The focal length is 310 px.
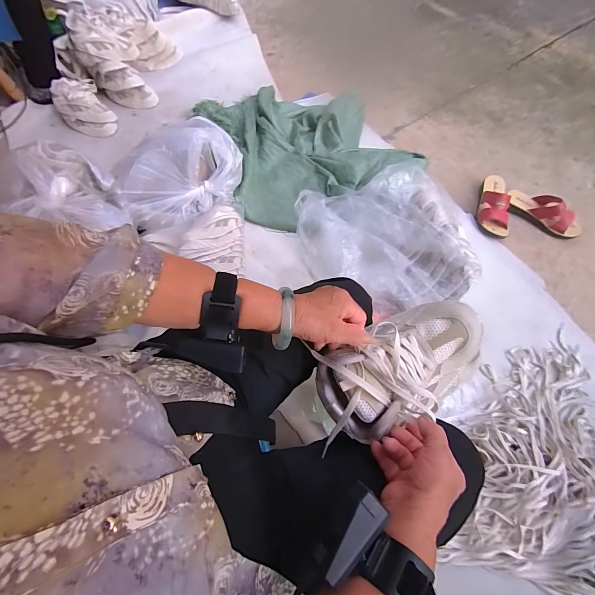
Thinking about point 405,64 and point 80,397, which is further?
point 405,64

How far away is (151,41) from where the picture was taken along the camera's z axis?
4.035 ft

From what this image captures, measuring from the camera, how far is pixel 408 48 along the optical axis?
1.457 meters

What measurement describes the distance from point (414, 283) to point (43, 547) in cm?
74.9

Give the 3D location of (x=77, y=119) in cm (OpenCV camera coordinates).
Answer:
(-80.2, -64.4, 113.7)

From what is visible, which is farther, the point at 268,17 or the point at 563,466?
the point at 268,17

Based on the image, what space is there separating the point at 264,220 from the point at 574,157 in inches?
44.53

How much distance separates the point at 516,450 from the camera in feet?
2.300

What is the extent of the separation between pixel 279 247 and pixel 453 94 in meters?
0.987

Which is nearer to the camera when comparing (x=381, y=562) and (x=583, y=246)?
(x=381, y=562)

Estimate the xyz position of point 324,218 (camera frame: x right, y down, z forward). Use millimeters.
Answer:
(63, -191, 775)

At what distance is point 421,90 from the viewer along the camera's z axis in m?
1.302

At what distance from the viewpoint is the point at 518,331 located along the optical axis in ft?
2.828

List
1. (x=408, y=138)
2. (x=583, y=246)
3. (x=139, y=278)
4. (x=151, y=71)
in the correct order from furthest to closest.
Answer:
(x=151, y=71), (x=408, y=138), (x=583, y=246), (x=139, y=278)

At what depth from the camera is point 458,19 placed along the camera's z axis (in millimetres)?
1530

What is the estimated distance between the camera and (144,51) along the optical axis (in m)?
1.246

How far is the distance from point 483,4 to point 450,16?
18.2 cm

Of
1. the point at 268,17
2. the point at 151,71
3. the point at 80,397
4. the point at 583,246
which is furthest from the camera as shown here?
the point at 268,17

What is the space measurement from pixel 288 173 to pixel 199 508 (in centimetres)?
102.6

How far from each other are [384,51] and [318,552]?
1.818 m

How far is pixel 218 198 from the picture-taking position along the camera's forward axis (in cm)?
90.6

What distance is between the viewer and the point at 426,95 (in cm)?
128.3

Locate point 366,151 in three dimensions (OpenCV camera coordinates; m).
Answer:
(0.232, -0.497, 1.096)
